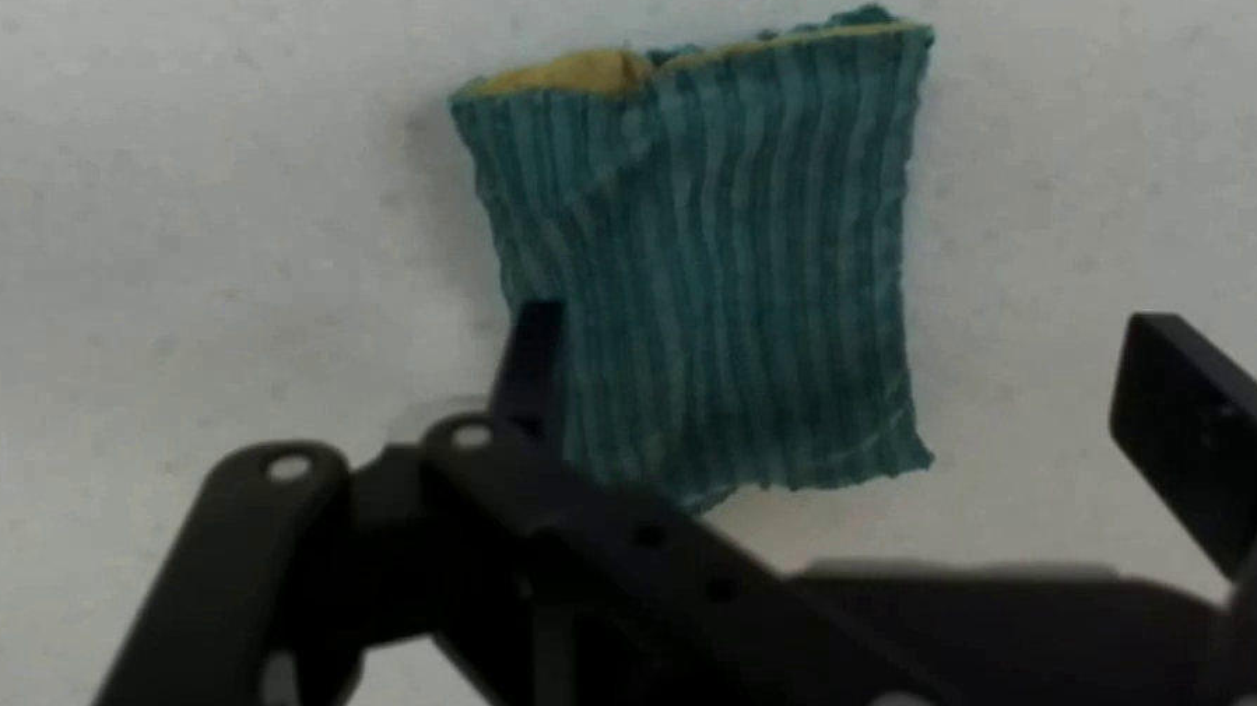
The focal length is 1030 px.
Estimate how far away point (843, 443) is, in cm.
19.9
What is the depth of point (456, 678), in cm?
25.8
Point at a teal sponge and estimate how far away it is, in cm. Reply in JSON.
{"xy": [690, 171], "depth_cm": 17.0}
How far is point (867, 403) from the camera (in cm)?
19.7
